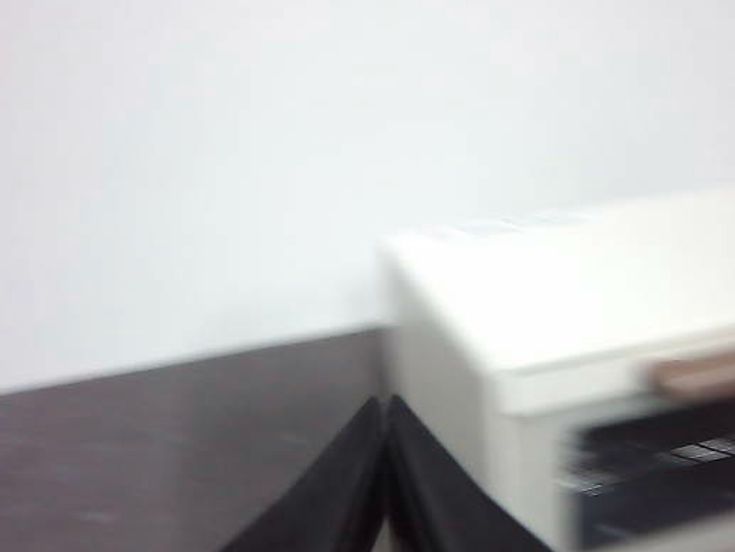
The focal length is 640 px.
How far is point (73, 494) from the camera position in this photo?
0.562m

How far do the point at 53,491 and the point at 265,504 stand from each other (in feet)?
0.617

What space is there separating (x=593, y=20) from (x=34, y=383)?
0.738 meters

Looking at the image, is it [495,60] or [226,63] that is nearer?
[226,63]

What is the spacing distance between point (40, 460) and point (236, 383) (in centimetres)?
19.5

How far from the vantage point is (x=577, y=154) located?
2.480 feet

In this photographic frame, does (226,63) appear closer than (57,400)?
Yes

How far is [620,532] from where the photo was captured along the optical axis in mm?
375

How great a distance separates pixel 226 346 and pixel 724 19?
2.276 feet

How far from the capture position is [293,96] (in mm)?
678

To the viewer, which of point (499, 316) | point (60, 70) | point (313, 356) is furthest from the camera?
point (313, 356)

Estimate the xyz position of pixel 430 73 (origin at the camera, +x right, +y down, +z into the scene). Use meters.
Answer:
(0.068, -0.221, 0.695)

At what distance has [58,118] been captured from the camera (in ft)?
2.115

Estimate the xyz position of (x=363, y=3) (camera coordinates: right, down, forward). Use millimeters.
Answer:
(-4, -281, 659)

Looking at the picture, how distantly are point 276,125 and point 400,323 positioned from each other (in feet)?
1.014

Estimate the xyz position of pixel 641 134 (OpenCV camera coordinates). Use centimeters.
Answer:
(32.8, -16.9, 76.1)

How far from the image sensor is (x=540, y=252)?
44.6 cm

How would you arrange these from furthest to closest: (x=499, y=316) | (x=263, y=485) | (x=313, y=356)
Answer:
1. (x=313, y=356)
2. (x=263, y=485)
3. (x=499, y=316)

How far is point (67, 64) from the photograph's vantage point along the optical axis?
0.631 m

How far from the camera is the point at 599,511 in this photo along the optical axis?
36.4 centimetres

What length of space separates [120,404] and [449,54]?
0.510 m

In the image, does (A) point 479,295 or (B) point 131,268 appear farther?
(B) point 131,268

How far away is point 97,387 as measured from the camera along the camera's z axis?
28.65 inches
